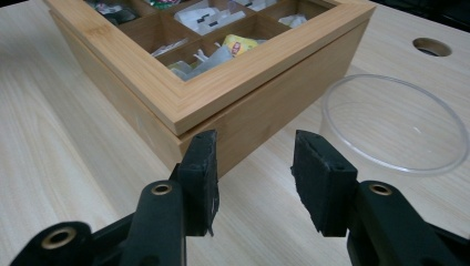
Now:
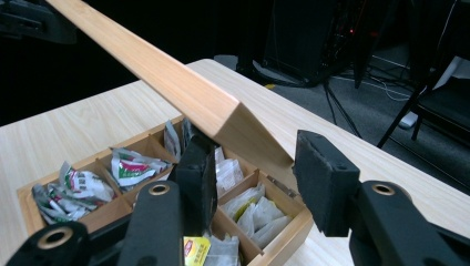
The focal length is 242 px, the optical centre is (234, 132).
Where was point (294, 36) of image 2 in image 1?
out of view
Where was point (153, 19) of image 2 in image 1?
out of view
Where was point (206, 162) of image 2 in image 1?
on the gripper
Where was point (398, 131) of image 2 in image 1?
hidden
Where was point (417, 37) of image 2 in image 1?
out of view
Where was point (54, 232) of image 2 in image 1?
on the gripper
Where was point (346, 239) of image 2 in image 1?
[385, 76]
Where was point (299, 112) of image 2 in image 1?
out of view
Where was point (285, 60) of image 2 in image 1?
out of view
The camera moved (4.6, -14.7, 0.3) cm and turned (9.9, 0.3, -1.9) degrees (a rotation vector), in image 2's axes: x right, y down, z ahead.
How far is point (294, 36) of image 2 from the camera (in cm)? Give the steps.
In image 1: out of view, so can't triangulate
Estimated depth ≈ 164.6 cm
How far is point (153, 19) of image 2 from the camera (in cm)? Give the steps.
In image 1: out of view, so can't triangulate
Estimated depth ≈ 104.3 cm
